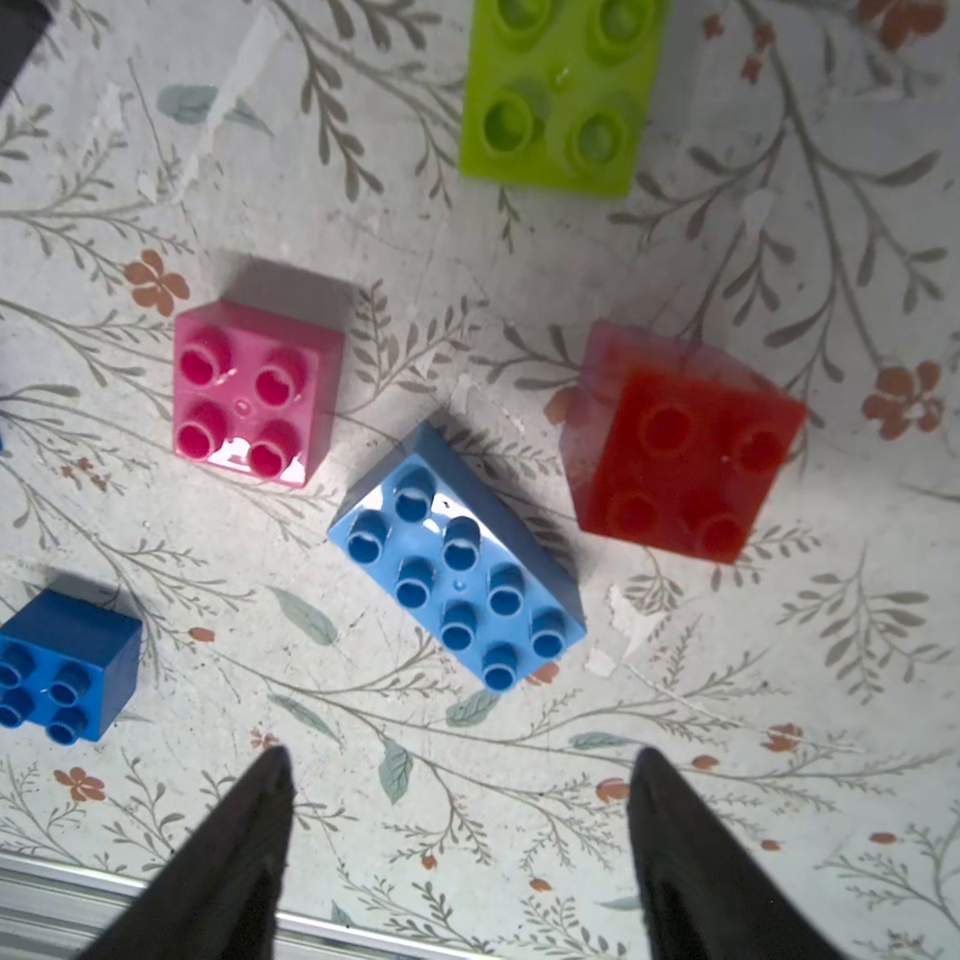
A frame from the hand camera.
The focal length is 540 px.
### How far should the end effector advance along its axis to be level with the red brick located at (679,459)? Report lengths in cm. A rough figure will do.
2 cm

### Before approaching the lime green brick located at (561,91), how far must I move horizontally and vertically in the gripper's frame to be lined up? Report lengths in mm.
15 mm to the right, then 101 mm up

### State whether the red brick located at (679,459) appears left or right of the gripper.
right

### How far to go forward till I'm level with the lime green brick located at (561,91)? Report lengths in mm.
47 mm

